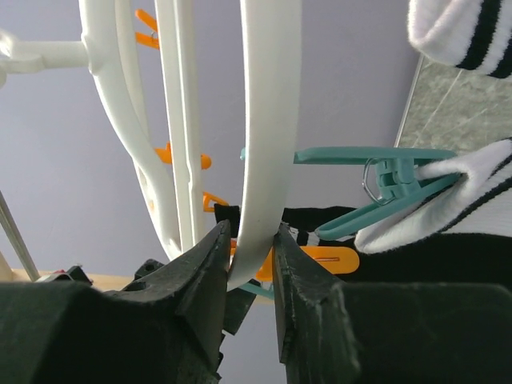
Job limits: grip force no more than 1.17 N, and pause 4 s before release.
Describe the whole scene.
A white frame with several orange clips and some teal parts runs through the view, with black gripper fingers around one of its bars. A teal clip on the right holds white fabric with black stripes, and more of the striped fabric is at the top right. Behind them are a plain greyish-lilac surface, a patch of grey and some dark material.
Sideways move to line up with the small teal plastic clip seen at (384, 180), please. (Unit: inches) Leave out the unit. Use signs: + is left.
-2.5
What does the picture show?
Black gripper fingers are at a white rack with orange and teal clips, and striped fabric hangs from one of the clips.
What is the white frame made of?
It looks like smooth, glossy plastic.
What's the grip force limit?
The grip force limit is 1.17 N.
